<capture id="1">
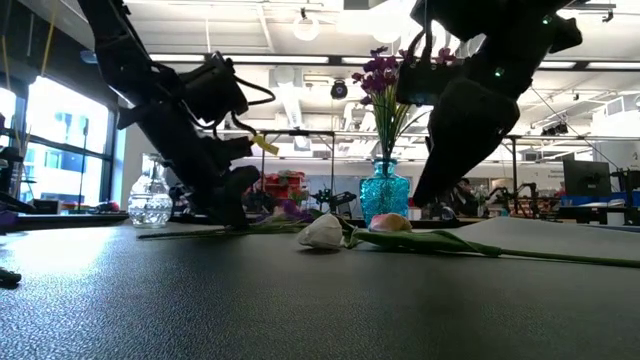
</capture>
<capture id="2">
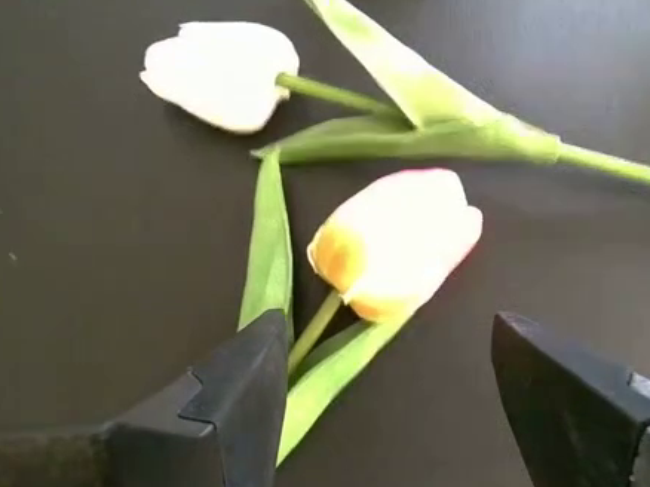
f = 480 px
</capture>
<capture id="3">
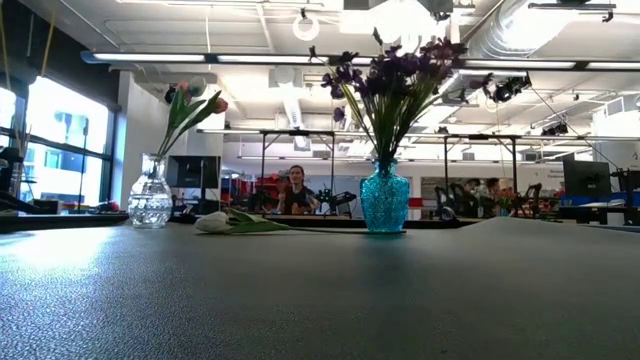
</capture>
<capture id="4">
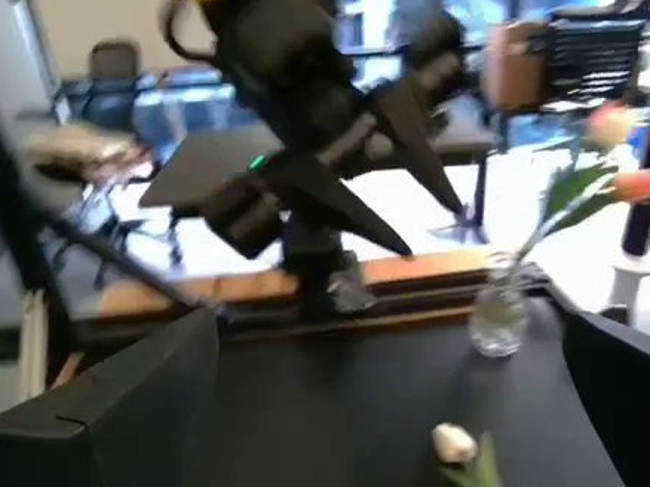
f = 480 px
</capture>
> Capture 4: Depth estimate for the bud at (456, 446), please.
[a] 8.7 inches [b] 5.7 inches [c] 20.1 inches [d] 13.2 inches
c
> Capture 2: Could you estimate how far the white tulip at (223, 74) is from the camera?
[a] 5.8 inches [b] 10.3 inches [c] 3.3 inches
a
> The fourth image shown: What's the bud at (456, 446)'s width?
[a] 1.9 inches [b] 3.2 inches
a
